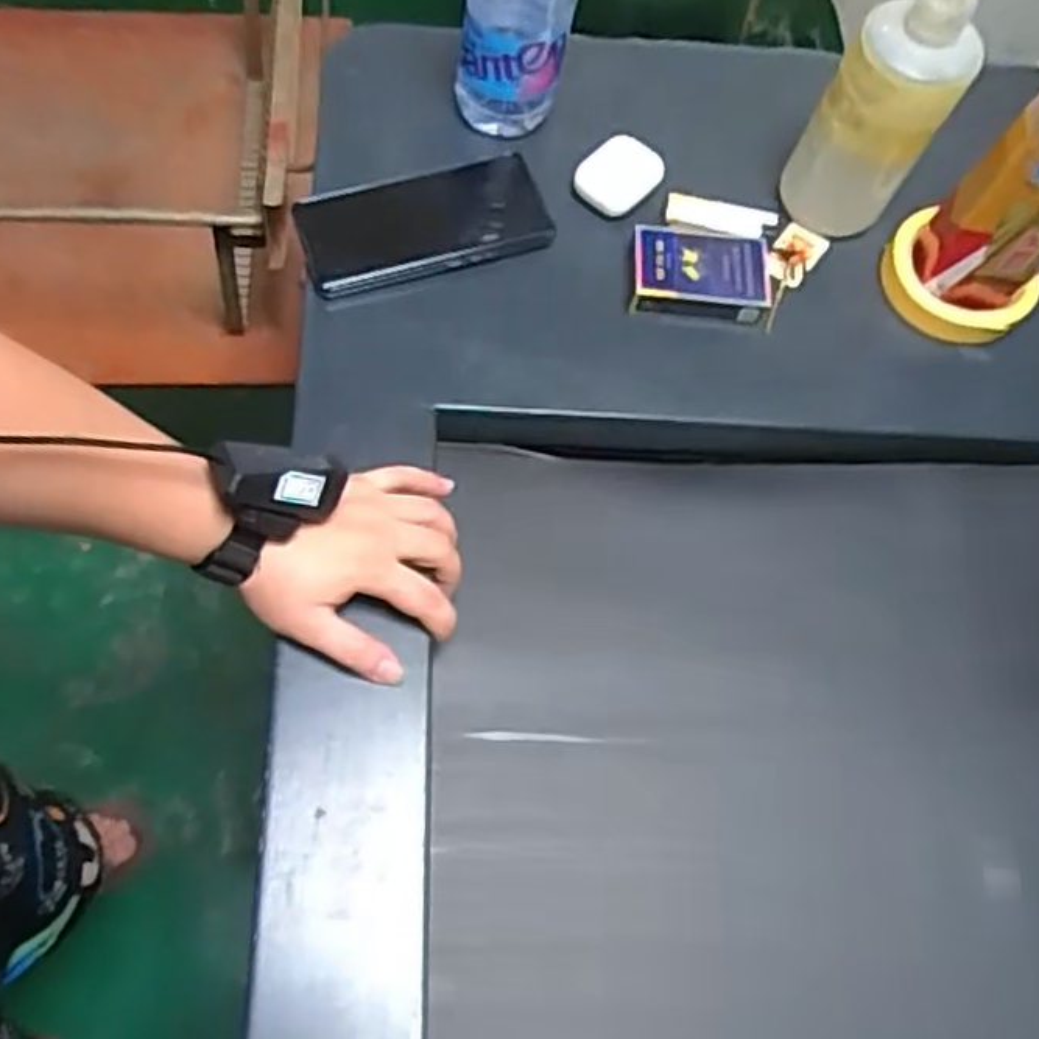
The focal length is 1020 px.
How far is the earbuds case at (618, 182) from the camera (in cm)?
70.5
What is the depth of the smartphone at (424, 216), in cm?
69.4
